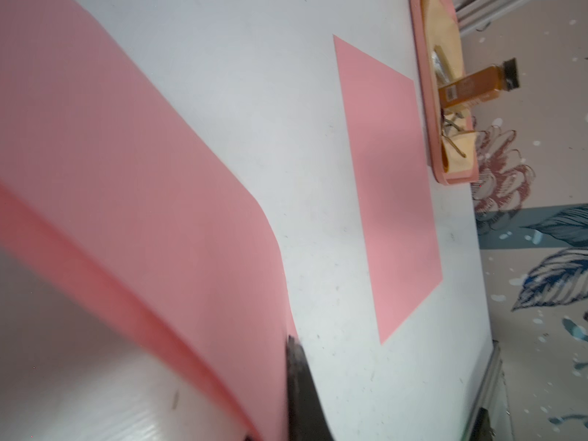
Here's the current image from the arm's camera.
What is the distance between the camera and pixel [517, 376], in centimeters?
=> 62.2 cm from the camera.
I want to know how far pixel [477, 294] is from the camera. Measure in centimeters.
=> Maybe 54.2 cm.
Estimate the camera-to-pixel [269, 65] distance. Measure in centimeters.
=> It's 18.3 cm away.
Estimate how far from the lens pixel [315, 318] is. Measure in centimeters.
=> 19.4 cm.
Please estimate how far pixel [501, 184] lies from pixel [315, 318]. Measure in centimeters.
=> My estimate is 63.1 cm.
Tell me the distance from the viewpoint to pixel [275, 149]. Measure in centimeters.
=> Close to 18.0 cm.
